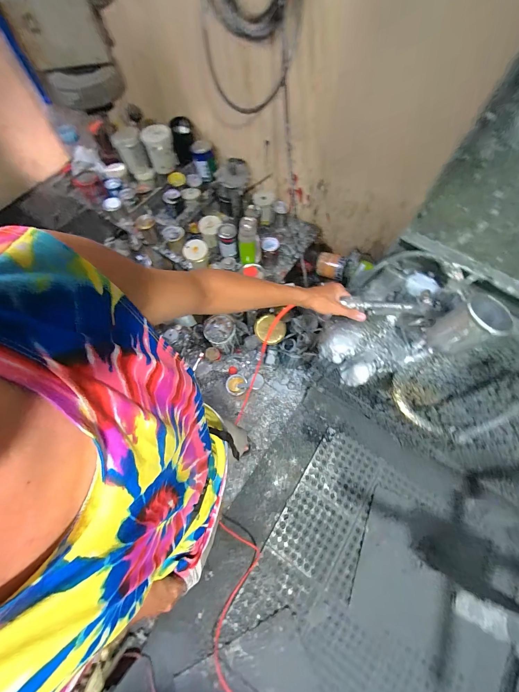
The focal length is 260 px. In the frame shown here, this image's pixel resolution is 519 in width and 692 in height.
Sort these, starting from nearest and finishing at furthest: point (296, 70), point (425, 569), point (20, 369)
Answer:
point (20, 369), point (296, 70), point (425, 569)

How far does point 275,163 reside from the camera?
1150 millimetres

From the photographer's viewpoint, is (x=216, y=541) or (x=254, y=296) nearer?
(x=254, y=296)

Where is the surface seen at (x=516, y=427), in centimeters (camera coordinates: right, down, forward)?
(70.7, 22.3, 71.5)

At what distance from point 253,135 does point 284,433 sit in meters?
1.384

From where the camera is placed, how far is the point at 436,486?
125.7cm

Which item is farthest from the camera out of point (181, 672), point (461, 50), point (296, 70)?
point (181, 672)

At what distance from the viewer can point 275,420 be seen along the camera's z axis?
1426mm

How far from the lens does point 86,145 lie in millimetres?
1202

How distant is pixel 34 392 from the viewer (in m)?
0.159

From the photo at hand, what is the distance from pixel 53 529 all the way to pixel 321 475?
4.377 feet

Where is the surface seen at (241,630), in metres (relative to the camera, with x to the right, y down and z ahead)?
(-0.072, 1.166, 1.068)

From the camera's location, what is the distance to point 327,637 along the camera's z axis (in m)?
1.078

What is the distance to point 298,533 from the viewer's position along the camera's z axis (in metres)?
1.217

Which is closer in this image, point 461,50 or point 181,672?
point 461,50

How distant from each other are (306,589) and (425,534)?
1.966ft

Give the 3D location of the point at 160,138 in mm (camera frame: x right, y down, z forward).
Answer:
(-417, -872, 1096)

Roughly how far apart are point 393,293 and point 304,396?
0.957 metres

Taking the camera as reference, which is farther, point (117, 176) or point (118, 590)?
point (117, 176)

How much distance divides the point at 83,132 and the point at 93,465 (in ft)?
5.166

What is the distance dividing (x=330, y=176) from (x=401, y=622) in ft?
6.062

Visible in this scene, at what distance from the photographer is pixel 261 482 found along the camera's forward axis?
1304 millimetres

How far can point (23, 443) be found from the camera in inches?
5.96
